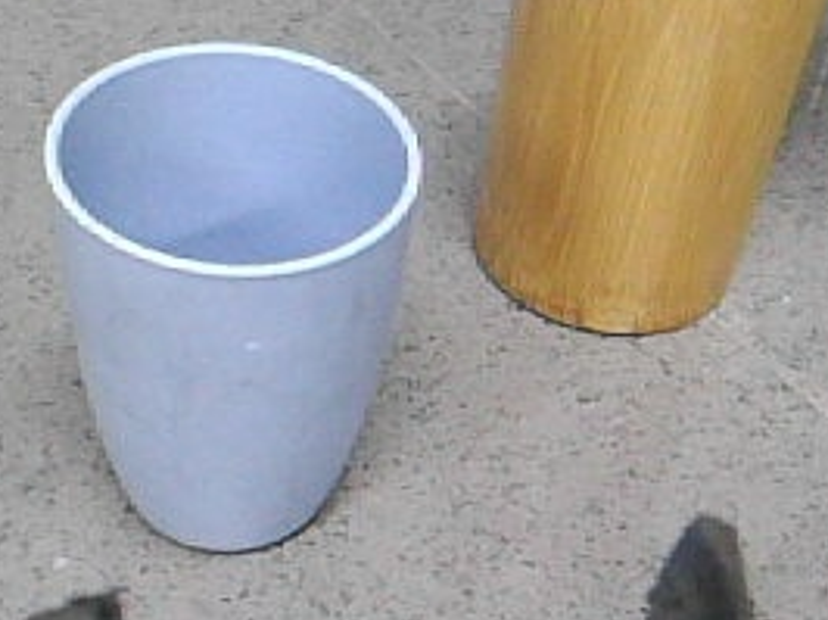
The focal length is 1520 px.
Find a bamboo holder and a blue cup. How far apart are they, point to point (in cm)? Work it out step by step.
Bamboo holder: pixel (664, 26), depth ~ 37.4 cm
Blue cup: pixel (235, 182), depth ~ 36.5 cm
Gap across the image ~ 11.1 cm
Depth gap = 37.4 - 36.5 = 0.9 cm
Total distance = sqrt(gap across the image**2 + depth gap**2) = sqrt(11.1**2 + 0.9**2) = 11.1 cm
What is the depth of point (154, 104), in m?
0.345
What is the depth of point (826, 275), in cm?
47.6
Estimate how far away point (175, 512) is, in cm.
36.1
